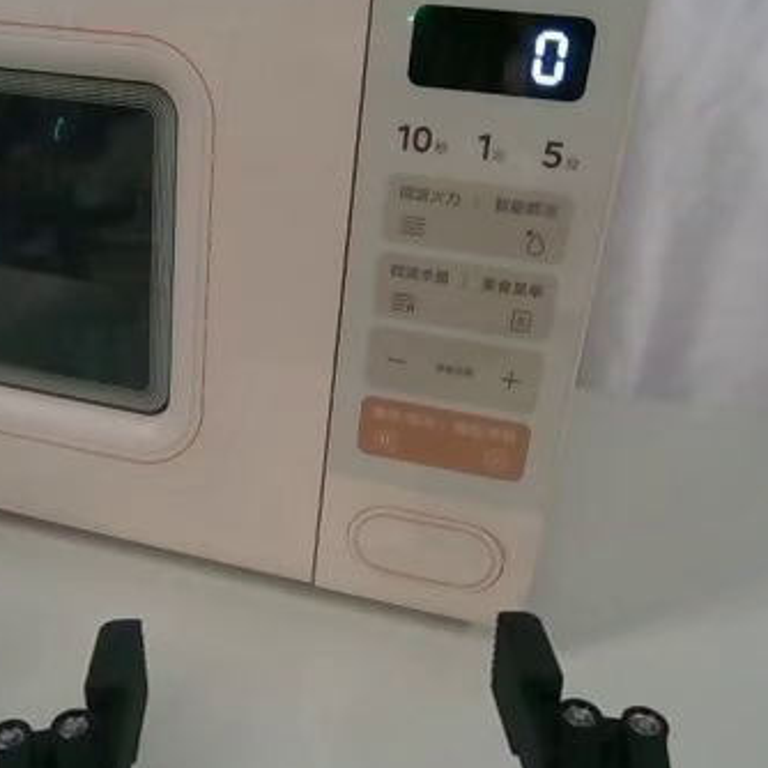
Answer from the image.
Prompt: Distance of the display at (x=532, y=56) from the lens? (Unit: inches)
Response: about 10.5 in

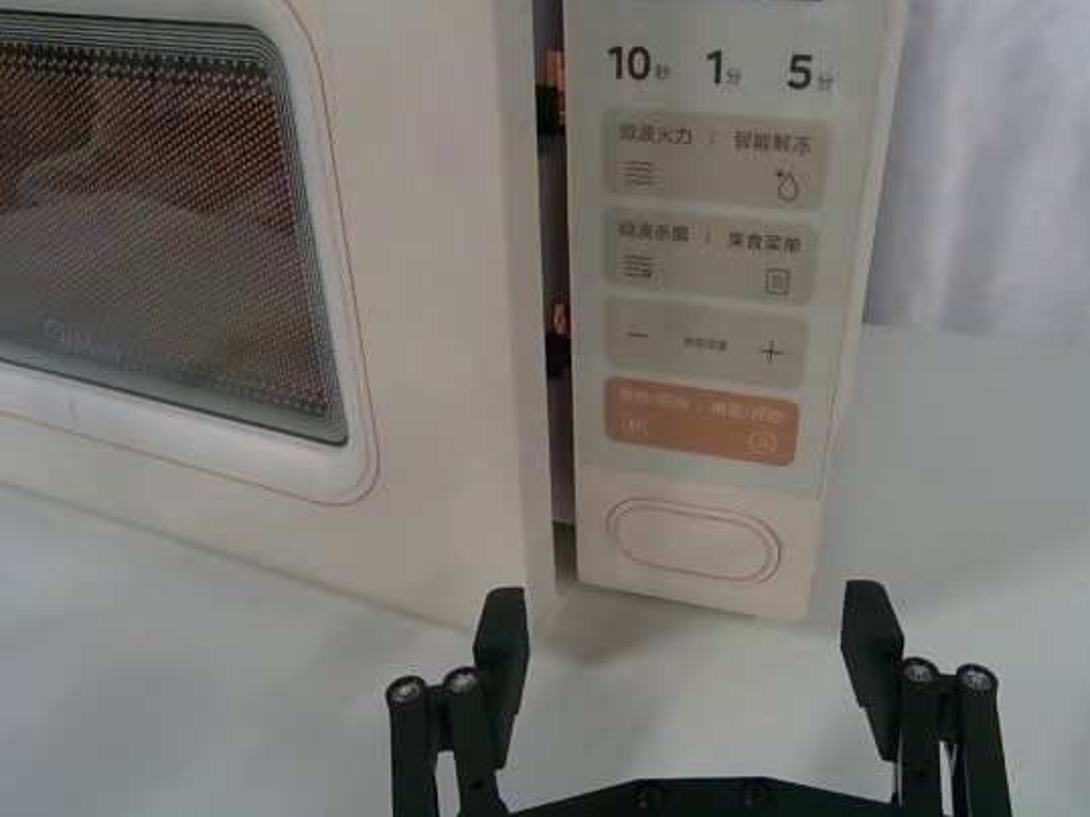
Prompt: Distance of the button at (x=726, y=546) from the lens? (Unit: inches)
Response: about 10.2 in

